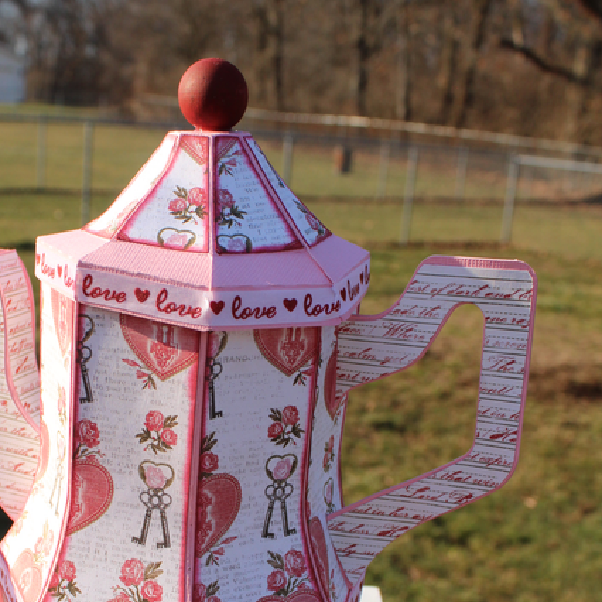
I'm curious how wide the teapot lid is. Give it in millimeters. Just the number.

104

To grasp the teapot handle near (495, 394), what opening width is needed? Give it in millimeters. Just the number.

65

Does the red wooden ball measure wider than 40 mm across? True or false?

false

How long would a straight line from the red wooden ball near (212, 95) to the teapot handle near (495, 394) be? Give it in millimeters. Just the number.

134

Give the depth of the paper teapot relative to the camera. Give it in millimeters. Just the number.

417

